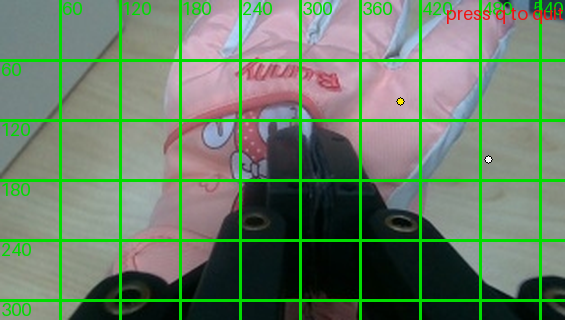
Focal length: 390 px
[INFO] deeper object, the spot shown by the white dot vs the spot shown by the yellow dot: spot shown by the white dot
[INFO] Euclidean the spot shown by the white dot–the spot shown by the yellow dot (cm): 24.9
